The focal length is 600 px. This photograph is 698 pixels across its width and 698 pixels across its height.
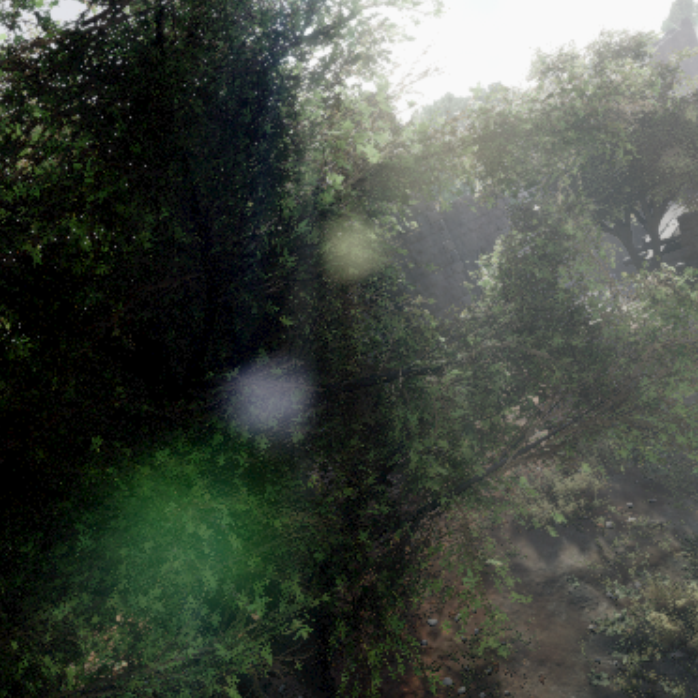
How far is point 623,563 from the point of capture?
763 centimetres

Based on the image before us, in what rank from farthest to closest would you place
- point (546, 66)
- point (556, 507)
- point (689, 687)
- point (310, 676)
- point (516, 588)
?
point (546, 66) > point (556, 507) > point (516, 588) > point (689, 687) > point (310, 676)

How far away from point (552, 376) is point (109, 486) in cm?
258

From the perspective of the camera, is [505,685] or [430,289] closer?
[505,685]

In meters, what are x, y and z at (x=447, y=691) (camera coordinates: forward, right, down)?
(6.65, 1.01, 3.59)

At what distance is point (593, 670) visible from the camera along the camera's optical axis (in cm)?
647

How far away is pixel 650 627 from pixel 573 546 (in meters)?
1.36

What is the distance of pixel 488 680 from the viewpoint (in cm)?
674

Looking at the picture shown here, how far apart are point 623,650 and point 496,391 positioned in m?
4.42

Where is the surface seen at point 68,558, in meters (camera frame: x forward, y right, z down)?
(2.69, -1.27, 0.93)

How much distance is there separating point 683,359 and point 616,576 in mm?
5229

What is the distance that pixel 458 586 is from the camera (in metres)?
8.06

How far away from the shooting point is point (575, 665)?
6.67m

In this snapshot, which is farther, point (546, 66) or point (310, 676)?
point (546, 66)

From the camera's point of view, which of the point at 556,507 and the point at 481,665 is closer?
the point at 481,665

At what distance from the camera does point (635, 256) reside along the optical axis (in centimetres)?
1680

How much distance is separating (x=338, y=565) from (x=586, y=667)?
457cm

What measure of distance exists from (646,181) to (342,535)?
14.8m

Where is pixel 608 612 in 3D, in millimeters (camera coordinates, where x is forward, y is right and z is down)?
(7151, 2900, 2941)

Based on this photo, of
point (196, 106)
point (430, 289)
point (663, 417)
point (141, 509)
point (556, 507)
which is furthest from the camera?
point (430, 289)

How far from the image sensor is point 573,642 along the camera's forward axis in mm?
6914

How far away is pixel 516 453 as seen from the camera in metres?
3.44

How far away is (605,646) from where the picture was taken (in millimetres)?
6788
